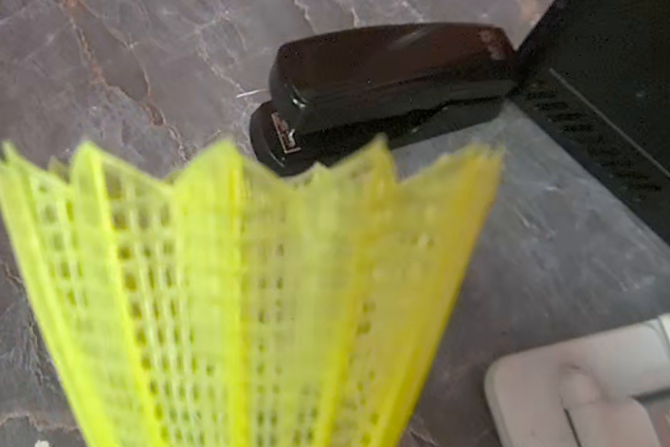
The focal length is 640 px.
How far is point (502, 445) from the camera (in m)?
0.220
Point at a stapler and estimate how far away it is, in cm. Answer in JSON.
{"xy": [389, 88], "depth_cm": 22.7}
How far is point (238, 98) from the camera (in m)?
0.267
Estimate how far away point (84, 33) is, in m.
0.272
